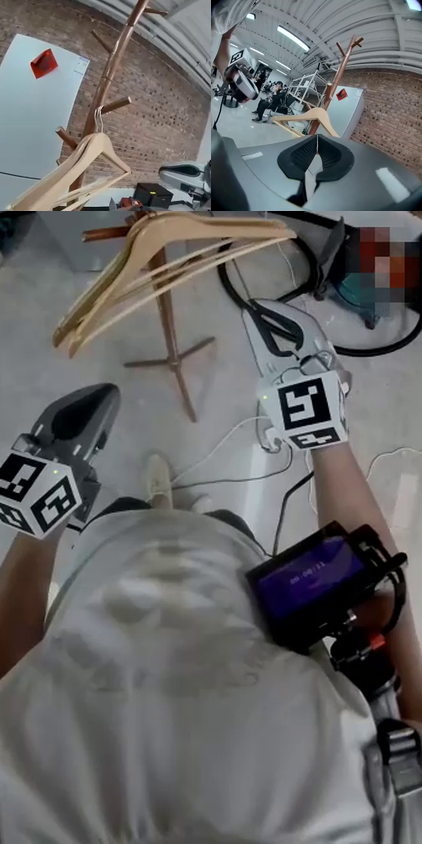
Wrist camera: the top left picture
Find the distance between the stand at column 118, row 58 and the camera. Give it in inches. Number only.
14.0

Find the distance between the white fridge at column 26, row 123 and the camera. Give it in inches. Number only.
29.1

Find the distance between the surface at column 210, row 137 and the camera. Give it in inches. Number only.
77.1

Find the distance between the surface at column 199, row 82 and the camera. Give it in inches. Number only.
83.3

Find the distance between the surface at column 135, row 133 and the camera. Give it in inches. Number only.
64.6

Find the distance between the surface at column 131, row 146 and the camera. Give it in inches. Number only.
63.3

